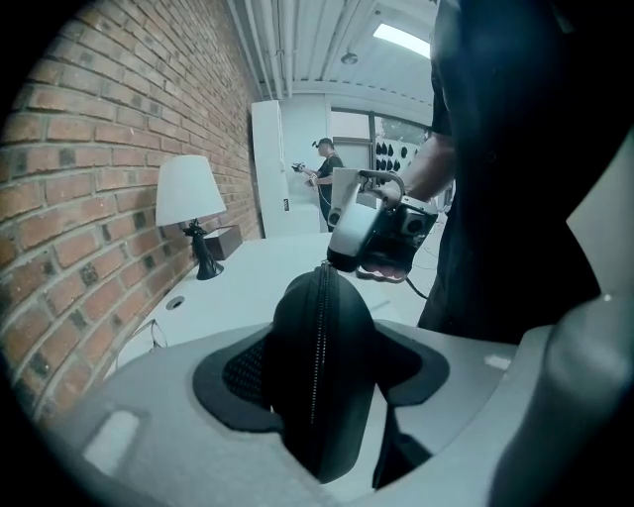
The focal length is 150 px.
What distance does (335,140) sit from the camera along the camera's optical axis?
250.1 cm

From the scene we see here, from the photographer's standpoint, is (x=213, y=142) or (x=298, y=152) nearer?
(x=213, y=142)

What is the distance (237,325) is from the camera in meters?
0.254

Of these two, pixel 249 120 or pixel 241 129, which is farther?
pixel 249 120

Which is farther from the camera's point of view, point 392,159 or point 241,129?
point 392,159

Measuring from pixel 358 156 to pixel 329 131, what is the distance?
0.812 meters

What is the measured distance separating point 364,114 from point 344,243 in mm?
3659

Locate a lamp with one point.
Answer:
(190, 193)

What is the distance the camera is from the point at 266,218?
1.520 meters

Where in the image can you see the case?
(318, 367)

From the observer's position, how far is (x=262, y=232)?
160.4 centimetres

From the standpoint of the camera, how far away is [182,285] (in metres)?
0.367

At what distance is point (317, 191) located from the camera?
2.471 m

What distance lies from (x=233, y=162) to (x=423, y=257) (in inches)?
96.09

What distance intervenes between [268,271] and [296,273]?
0.297 feet

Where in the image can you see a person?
[322,168]

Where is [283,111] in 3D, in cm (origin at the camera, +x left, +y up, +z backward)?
(60.6, 226.5, -193.3)

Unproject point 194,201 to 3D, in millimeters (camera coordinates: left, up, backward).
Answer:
(321, 117, -307)

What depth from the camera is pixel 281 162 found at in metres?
1.390

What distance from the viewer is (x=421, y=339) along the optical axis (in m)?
0.066
